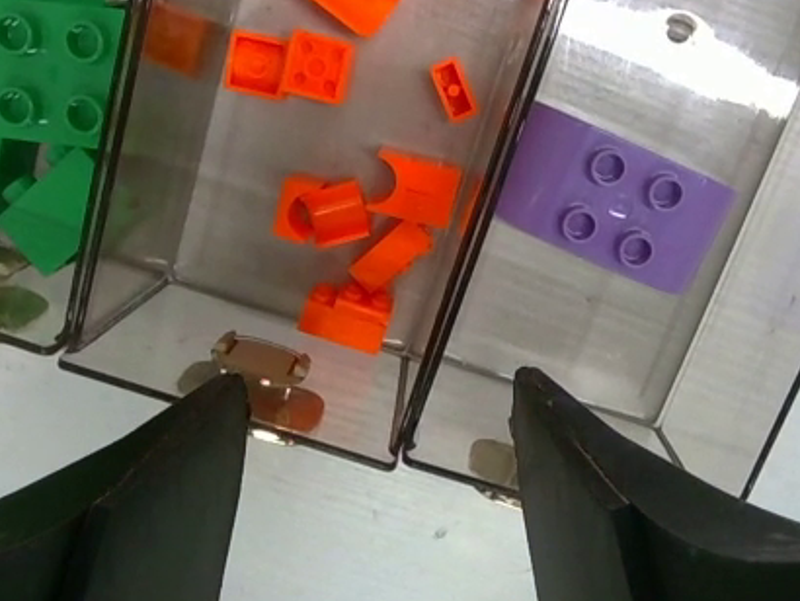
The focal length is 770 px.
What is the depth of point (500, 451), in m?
0.19
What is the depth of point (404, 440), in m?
0.17
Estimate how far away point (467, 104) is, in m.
0.20
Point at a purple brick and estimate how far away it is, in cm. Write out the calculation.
Location: (586, 190)
Endpoints: (586, 257), (636, 145)
Apparent span = √((636 − 586)² + (257 − 145)²) = 123 px
True span ≈ 3.1 cm
Distance from the camera = focal length × true span ÷ apparent span = 770 × 3.1 ÷ 123 = 19.4 cm
